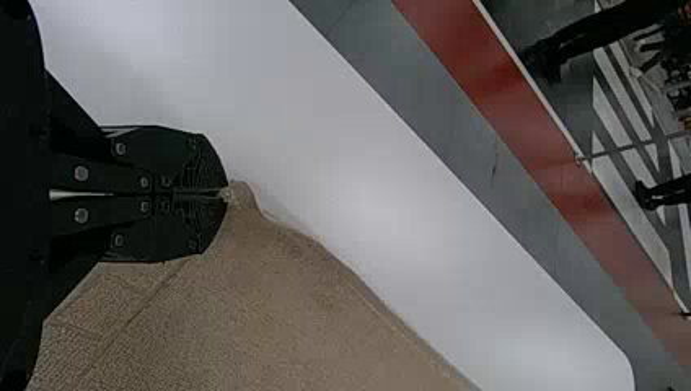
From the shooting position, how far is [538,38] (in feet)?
10.298

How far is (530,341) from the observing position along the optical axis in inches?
17.74

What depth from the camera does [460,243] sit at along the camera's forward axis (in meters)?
0.406

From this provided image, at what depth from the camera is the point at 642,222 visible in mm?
3843

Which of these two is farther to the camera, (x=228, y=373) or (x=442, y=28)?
(x=442, y=28)

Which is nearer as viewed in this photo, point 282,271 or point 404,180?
point 282,271

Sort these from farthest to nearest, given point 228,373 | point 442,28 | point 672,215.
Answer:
point 672,215
point 442,28
point 228,373

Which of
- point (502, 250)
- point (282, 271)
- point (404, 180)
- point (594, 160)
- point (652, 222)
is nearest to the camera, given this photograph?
point (282, 271)

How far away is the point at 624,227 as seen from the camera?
135.40 inches

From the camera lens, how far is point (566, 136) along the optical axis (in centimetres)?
301.7

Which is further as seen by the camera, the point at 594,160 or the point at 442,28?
the point at 594,160

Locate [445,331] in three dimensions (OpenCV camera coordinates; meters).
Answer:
(0.102, 0.140, 0.357)

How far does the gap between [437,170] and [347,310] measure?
200 millimetres

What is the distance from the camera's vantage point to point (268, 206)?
26.7cm

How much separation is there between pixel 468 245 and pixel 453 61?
200.0cm

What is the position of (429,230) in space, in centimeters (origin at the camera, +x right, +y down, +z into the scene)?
(8.9, 3.9, 37.7)

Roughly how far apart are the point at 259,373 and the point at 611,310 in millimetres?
3446

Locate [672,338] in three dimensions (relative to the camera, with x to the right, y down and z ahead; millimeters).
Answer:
(3316, 1465, 3558)

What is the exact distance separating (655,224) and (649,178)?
66.5 centimetres

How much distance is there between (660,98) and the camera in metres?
5.614

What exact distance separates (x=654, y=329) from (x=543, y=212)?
2109 millimetres

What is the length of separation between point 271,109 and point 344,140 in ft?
0.248

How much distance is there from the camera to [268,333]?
0.249m
